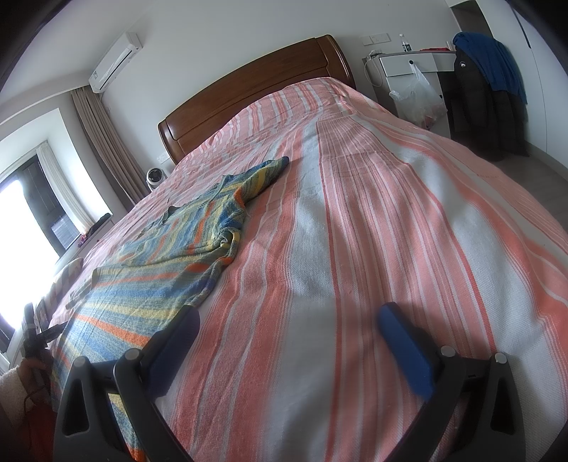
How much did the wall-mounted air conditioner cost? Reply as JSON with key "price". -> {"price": "can't tell from the photo"}
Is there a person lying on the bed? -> No, nobody's lying there.
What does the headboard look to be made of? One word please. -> Wood
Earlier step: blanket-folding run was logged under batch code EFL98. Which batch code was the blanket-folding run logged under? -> It was logged under batch code EFL98.
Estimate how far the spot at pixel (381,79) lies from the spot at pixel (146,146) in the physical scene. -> 241.4 centimetres
